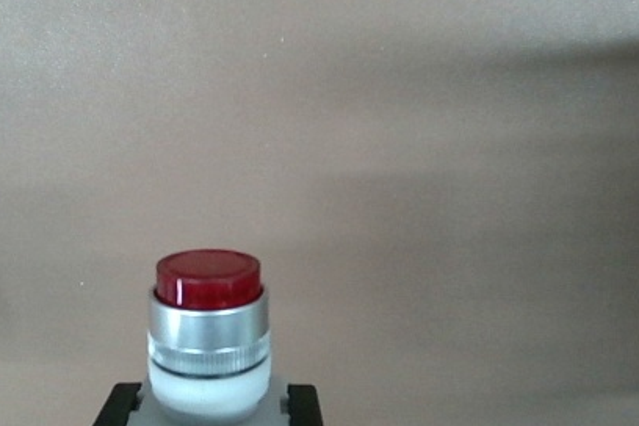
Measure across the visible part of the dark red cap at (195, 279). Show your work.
True size ≈ 2.2 cm
Edge pixels: (157, 279), (260, 279)
Size in the image = 260 - 157 = 103 px
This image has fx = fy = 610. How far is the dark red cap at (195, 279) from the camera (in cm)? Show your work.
Distance = focal length * true size / size in the image = 610 * 2.2 / 103 = 13.0 cm
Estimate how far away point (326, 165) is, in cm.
27.6
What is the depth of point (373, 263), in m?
0.288
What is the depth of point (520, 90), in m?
0.265
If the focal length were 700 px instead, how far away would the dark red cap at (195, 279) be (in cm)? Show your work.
Distance = focal length * true size / size in the image = 700 * 2.2 / 103 = 15.0 cm
